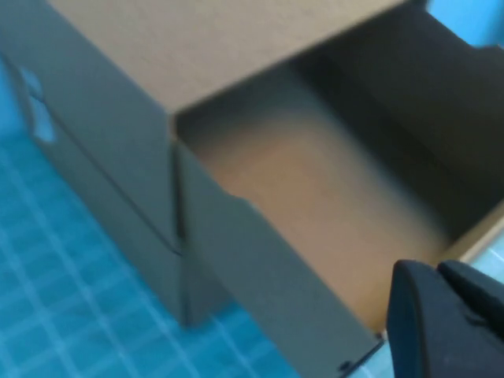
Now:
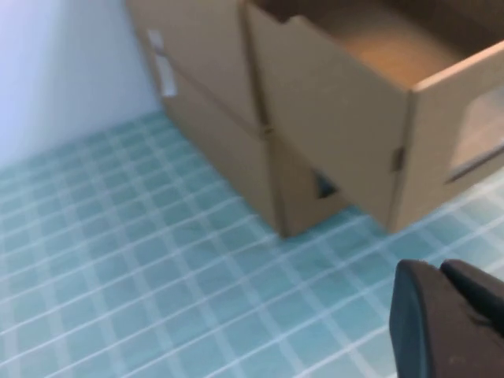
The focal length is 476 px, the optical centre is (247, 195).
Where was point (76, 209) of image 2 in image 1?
out of view
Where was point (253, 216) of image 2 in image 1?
[151, 298]
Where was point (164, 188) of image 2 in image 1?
[40, 251]
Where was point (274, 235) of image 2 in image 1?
[174, 323]
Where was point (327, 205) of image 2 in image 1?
[233, 289]
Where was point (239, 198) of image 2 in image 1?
[133, 271]
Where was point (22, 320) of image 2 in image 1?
out of view
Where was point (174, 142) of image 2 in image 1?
[49, 183]
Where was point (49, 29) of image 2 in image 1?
out of view
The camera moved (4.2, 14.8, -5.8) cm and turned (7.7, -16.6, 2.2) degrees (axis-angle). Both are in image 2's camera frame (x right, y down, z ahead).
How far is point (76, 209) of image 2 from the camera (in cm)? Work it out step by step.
Same point in image 1: out of view, so can't triangulate
Estimated depth ≈ 60.4 cm
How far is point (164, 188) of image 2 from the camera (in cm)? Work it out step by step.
Same point in image 1: (40, 251)
Lens distortion: small
Corrected for the turn = (40, 251) rotated by (-7.7, 16.6, -2.2) degrees = (190, 316)
Shift in y = 316 − 188 = 128 px
Pixels from centre = 316 − 195 = 121 px
Depth = (focal length × move down − pixels from centre × move ahead) ÷ shift = (476 × 14.8 − 121 × (-5.8)) ÷ 128 = (7044.8 − (-701.8)) ÷ 128 = 7746.6 ÷ 128 = 60.5 cm
